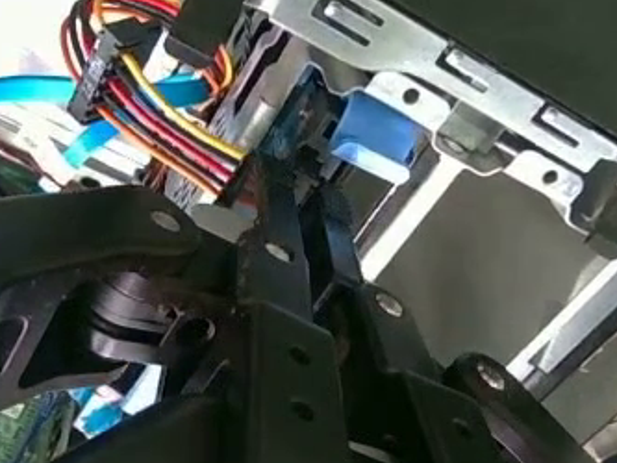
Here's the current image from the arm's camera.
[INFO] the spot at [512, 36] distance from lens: 126mm
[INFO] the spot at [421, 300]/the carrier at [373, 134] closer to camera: the carrier at [373, 134]
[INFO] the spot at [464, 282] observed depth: 242mm
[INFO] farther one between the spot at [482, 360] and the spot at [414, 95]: the spot at [414, 95]
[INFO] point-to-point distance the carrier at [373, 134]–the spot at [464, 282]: 106mm
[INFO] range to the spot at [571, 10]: 125mm
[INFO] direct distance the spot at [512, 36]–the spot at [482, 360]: 54mm
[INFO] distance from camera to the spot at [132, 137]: 153mm
